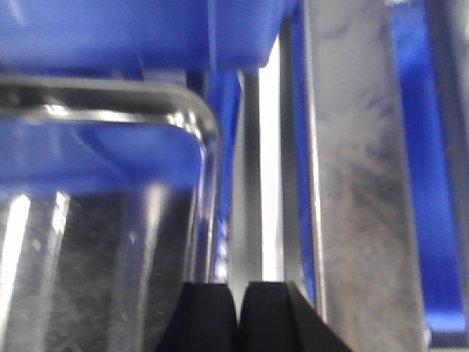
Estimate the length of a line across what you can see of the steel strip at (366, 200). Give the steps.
True span ~ 3.9 cm
Edges: (320, 205), (410, 197)
Apparent span = sqrt((410 - 320)**2 + (205 - 197)**2) = 90 px
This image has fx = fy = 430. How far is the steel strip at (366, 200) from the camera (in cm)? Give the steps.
Distance = focal length * true span / apparent span = 430 * 3.9 / 90 = 18.6 cm
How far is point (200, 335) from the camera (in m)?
0.090
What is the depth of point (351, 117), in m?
0.204
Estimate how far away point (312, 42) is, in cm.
21.3
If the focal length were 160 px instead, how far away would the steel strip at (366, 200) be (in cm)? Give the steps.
Distance = focal length * true span / apparent span = 160 * 3.9 / 90 = 6.9 cm
